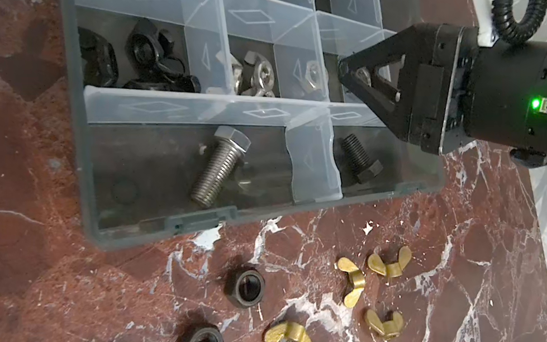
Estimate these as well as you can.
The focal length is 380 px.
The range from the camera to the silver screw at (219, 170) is 253mm.
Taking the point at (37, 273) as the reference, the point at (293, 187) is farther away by 89mm.
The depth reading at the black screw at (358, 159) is 329mm.
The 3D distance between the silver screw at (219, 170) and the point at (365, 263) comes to 167mm.
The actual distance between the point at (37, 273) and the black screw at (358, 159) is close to 238mm.
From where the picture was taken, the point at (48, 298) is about 210mm away.
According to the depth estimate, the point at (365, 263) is 338mm from the camera.
